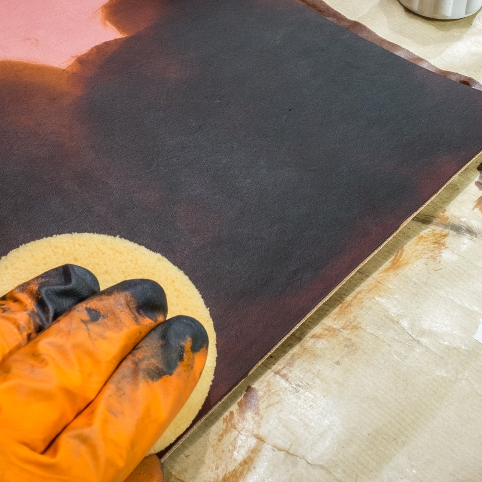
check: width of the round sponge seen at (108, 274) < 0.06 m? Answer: no
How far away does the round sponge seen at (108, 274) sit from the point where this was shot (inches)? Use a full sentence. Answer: The depth of the round sponge seen at (108, 274) is 13.5 in.
